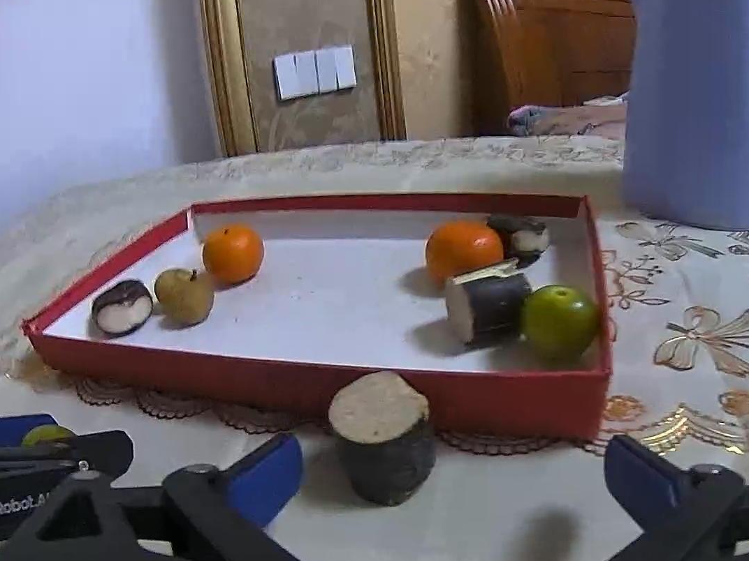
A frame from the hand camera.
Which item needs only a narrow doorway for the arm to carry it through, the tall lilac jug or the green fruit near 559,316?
the green fruit

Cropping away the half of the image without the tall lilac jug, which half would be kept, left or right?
right

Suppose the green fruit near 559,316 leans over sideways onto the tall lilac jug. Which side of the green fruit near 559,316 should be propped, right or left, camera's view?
right

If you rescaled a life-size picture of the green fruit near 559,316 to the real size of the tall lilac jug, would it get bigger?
yes

